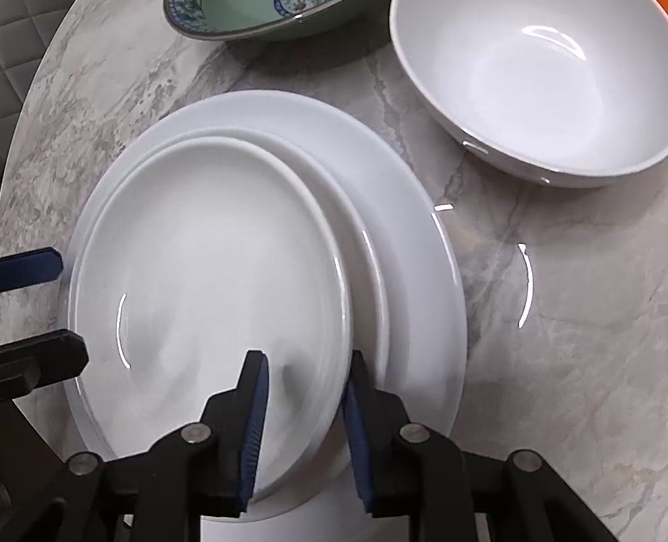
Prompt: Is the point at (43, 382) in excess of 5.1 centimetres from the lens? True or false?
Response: True

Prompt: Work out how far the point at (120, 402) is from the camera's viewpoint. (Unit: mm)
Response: 160

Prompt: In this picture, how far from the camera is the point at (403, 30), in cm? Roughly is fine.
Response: 11

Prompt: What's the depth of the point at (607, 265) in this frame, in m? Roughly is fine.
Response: 0.12

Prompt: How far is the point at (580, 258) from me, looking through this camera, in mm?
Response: 127

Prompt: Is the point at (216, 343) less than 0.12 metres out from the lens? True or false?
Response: False

